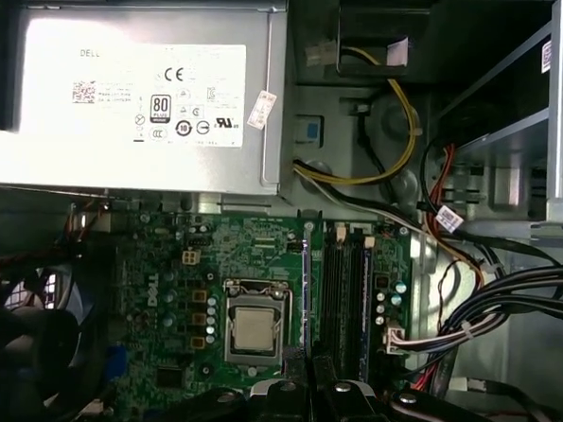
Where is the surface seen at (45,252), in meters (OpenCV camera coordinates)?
(-0.130, 0.023, 0.207)

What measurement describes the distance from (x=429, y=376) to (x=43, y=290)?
0.759ft

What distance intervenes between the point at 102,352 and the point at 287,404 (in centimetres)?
19.8

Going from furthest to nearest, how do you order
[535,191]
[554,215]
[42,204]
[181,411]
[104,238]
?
1. [535,191]
2. [104,238]
3. [42,204]
4. [554,215]
5. [181,411]

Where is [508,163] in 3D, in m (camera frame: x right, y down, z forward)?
(0.164, -0.035, 0.268)

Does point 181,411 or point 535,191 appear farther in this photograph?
point 535,191

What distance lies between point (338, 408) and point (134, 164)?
0.122 meters

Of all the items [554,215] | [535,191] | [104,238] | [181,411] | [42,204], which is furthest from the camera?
[535,191]

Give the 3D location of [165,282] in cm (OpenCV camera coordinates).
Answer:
(-9.3, 5.7, 30.0)

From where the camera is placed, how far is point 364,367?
27.7 cm

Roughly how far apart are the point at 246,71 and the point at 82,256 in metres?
0.156

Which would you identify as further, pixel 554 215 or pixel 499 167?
pixel 499 167

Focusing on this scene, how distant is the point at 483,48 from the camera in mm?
200

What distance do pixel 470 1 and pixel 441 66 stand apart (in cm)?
9.6

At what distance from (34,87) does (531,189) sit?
0.328 metres

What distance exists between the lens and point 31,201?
212 mm

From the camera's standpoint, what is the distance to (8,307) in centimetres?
17.1

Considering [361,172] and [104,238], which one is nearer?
[104,238]

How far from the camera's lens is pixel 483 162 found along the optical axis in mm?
272

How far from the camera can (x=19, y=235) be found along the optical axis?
20.3 cm

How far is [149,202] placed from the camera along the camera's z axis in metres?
0.308

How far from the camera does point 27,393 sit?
0.187 meters

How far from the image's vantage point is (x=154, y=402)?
0.977 ft
